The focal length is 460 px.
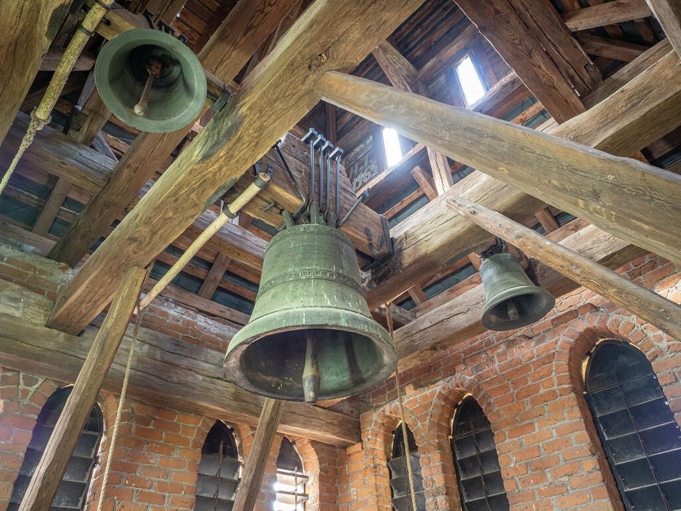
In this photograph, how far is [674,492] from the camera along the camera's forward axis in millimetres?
2949

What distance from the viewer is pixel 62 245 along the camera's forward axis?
3258 mm

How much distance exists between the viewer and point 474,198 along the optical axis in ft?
8.36

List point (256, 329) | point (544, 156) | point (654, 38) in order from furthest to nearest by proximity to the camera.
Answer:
point (654, 38)
point (256, 329)
point (544, 156)

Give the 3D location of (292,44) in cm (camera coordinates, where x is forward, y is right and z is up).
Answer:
(165, -17, 75)

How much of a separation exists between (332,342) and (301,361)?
0.58 ft

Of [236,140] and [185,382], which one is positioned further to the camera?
[185,382]

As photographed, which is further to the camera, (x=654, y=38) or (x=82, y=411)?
(x=654, y=38)

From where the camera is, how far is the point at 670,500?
295cm

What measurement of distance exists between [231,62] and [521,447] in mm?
3339

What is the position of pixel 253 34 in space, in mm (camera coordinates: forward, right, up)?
(2340, -441, 1113)

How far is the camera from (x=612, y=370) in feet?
11.5

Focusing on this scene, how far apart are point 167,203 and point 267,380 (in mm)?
945

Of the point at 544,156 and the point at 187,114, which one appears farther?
the point at 187,114

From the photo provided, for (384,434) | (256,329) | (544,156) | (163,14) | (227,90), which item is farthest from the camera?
(384,434)

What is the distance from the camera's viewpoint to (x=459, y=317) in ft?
11.7

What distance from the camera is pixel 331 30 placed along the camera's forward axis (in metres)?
1.60

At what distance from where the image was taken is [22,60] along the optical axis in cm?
177

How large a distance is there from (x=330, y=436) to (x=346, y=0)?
377cm

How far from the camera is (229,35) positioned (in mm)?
2309

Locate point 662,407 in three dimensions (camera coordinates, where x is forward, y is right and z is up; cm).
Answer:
(318, 221, -104)

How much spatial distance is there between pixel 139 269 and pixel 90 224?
0.71 meters

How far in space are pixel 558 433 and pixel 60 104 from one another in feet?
13.7
